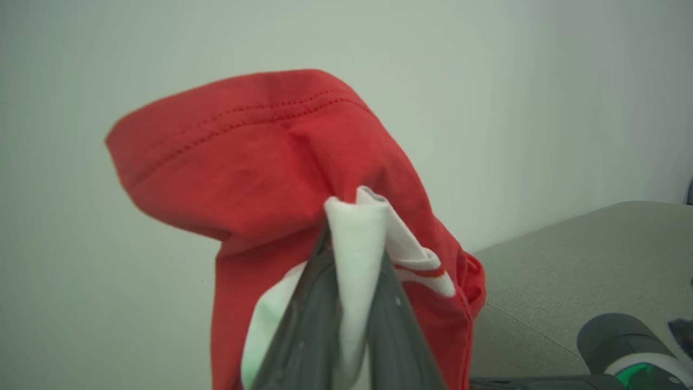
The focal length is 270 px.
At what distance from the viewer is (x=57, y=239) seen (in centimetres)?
40.8

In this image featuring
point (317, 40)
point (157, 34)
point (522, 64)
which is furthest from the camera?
point (522, 64)

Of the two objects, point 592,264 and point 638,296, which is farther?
point 592,264

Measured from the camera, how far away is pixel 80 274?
0.431 m

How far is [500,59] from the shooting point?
663 millimetres

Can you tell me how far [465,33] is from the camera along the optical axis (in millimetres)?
612

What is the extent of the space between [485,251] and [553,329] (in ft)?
1.007

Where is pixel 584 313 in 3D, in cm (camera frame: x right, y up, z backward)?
(40.0, -18.1, -42.7)

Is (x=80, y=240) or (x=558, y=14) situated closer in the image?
(x=80, y=240)

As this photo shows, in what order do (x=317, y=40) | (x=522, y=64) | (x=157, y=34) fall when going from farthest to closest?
(x=522, y=64) > (x=317, y=40) > (x=157, y=34)

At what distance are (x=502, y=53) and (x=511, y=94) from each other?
4.26 inches

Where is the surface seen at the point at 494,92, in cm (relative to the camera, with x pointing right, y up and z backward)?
(38.5, 30.0, -68.0)

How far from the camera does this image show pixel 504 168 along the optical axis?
2.470 feet

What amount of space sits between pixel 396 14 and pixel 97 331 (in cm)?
85.2

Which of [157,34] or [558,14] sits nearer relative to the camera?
[157,34]

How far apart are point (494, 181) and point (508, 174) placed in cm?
5.7

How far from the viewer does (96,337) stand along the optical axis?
0.455 meters

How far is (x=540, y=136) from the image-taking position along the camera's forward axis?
2.540ft

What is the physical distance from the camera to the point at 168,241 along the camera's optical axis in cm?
47.6

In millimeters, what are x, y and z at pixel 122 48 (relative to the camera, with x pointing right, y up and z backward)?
(-356, 250, -390)

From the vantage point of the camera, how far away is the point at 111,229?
437 mm

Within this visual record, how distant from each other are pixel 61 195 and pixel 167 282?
0.723 feet

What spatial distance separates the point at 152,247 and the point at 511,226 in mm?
937
